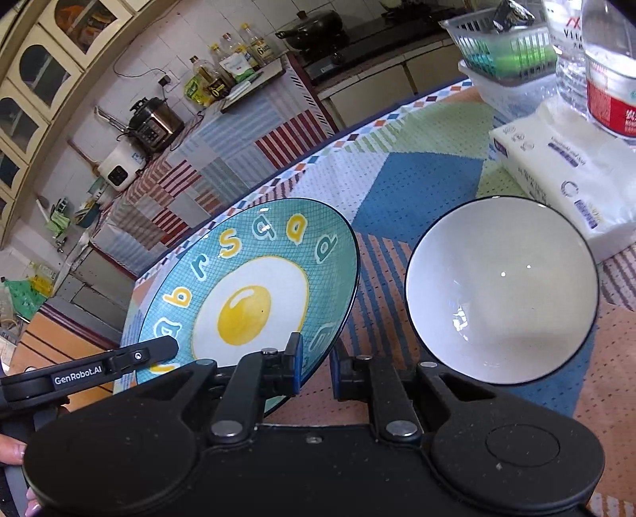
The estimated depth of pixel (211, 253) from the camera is 24.8 cm.
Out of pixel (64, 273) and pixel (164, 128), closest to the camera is pixel (164, 128).
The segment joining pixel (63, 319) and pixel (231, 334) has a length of 59.8 cm.
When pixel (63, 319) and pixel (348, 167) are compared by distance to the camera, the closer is pixel (348, 167).
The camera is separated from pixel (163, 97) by 117.0 cm.
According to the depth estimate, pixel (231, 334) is 20.1 cm from the camera.
